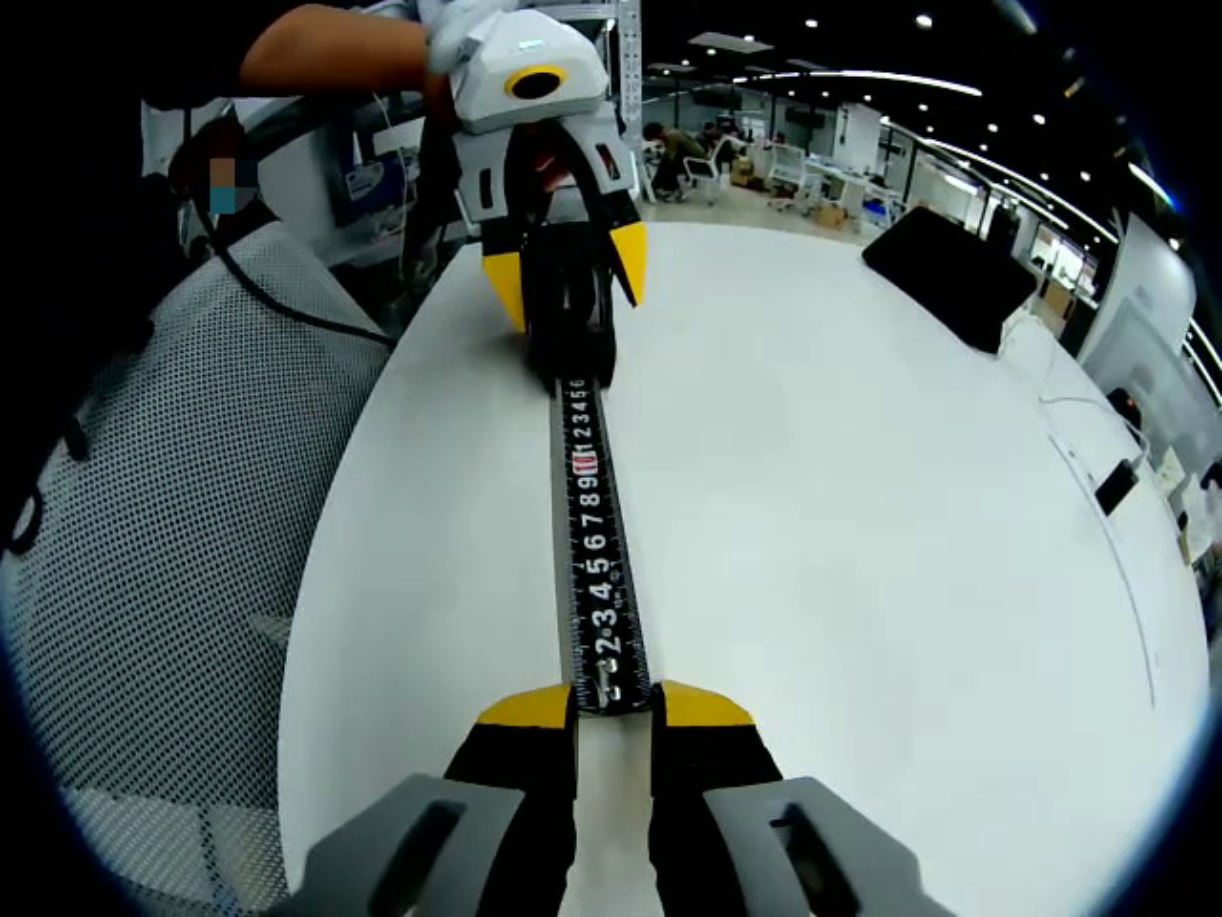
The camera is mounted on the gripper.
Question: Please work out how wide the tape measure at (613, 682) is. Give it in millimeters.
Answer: 24 millimeters

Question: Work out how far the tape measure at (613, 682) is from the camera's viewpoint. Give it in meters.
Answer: 0.117 meters

